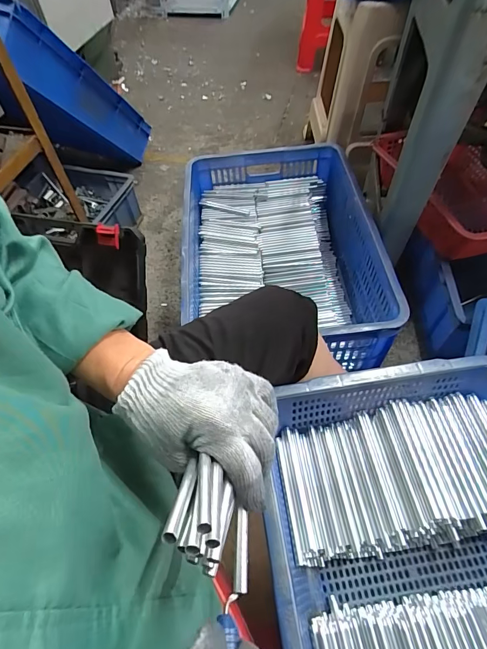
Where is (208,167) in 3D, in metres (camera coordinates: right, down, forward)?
(-0.097, -0.436, 1.031)

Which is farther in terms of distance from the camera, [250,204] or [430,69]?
[250,204]

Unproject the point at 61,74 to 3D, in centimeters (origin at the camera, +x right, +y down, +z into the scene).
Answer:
(-48.3, -66.5, 98.4)

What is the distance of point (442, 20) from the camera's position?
60.8 cm

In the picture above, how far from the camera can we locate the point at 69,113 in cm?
107.6

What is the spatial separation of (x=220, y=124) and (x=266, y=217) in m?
0.805

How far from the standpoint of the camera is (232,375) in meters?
0.292

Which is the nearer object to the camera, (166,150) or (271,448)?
(271,448)

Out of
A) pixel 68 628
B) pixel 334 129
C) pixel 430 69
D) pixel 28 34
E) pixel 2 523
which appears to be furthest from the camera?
pixel 334 129

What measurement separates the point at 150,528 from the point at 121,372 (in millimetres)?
121

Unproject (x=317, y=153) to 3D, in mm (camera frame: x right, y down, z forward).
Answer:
(204, -475, 1026)

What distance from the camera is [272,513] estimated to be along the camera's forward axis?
392mm

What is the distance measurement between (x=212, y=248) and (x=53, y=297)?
26.96 inches

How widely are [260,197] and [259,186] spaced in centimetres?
4.3

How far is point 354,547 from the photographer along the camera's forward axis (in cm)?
43.7

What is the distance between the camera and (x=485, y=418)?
49.6cm

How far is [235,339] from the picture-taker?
43.0 centimetres

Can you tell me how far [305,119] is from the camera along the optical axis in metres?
1.586

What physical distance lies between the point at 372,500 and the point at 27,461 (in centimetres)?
41.8

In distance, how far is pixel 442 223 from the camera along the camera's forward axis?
818 millimetres

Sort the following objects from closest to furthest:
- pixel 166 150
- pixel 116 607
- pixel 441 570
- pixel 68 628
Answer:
pixel 68 628 → pixel 116 607 → pixel 441 570 → pixel 166 150

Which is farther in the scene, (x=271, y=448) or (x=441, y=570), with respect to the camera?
(x=441, y=570)

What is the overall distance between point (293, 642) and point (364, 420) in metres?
0.269
